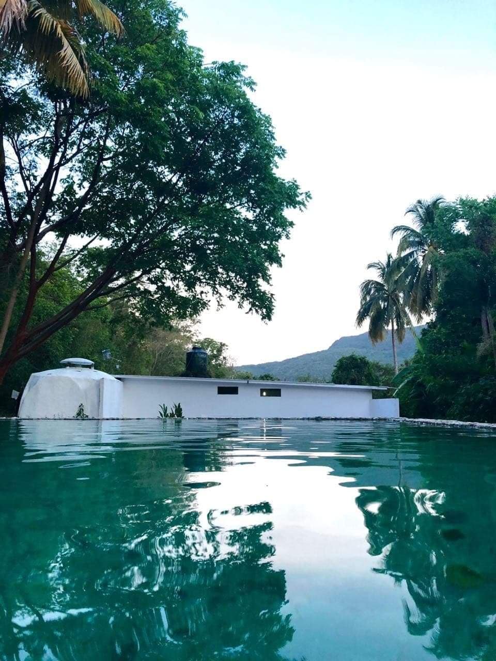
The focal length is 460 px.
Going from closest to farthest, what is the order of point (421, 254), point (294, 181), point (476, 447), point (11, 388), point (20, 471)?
point (20, 471)
point (476, 447)
point (294, 181)
point (11, 388)
point (421, 254)

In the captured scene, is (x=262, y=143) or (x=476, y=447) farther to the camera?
(x=262, y=143)

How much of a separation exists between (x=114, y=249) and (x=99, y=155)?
124 inches

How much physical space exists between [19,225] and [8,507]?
1335 centimetres

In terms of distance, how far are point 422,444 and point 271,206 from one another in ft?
32.6

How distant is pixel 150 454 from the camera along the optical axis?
18.4 feet

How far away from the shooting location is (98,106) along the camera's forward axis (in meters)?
12.7

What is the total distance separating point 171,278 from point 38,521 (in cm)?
1419

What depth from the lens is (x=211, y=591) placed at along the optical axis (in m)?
1.61

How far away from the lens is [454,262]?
16828 millimetres

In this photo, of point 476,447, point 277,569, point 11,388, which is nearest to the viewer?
point 277,569

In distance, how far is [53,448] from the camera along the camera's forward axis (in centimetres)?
610

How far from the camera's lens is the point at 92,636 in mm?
1314

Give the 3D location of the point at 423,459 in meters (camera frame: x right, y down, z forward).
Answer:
(1.96, 1.44, 5.16)

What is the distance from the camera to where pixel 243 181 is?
14930 mm

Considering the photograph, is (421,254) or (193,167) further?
(421,254)

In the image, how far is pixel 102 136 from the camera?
14.0 m

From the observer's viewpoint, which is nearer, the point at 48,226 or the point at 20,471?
the point at 20,471

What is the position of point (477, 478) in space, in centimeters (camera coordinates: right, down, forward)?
(188, 121, 379)

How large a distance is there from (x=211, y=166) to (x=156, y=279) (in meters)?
4.35

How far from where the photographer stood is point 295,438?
28.4 feet

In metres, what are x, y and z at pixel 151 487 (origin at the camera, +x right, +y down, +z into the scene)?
(-0.71, 1.15, 3.40)

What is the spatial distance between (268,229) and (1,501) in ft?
44.3
